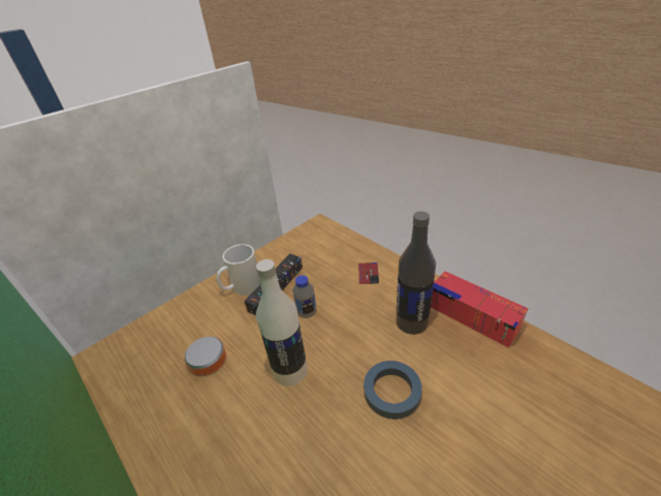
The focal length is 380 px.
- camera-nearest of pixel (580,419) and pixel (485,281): pixel (580,419)
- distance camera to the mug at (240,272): 0.956 metres
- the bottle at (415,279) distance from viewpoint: 0.761 metres
